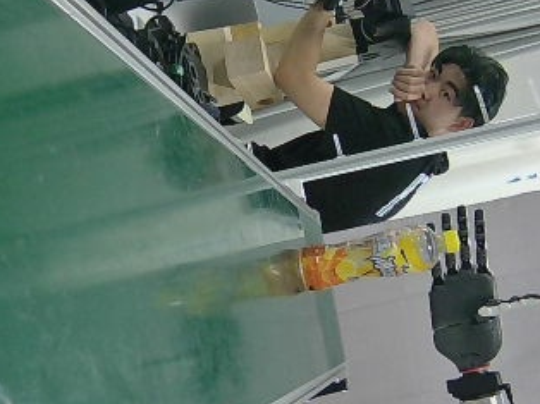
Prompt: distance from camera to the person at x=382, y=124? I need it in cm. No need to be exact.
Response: about 188 centimeters

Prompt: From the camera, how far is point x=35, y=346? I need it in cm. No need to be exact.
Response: about 32 centimeters

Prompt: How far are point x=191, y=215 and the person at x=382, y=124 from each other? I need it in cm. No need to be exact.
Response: about 133 centimeters

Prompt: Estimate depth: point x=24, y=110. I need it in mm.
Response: about 355 millimeters

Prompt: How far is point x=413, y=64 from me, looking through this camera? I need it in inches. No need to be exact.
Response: about 82 inches

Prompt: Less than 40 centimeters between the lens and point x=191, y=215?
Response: no

